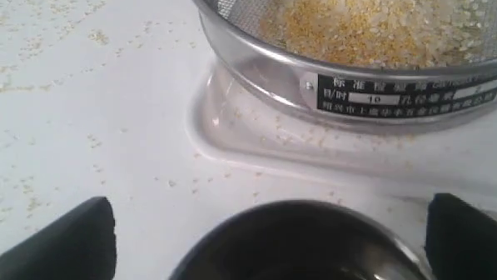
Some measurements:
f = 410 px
Question: Determine if the end effector, advanced 10 centimetres along its pointing direction, would still be short of the label strip at pixel (408, 92). Return a boolean.
Answer: False

Question: How far do you have to raise or lower the gripper, in its own frame, to point straight at the sieve at pixel (275, 75) (cm)?
Answer: up by 2.5

Question: Align with the label strip at pixel (408, 92): left or right?
Answer: right

Question: how far in front of the tool tip is the sieve at pixel (275, 75), along the approach
(Unit: cm) Digits only.
Answer: 7.2

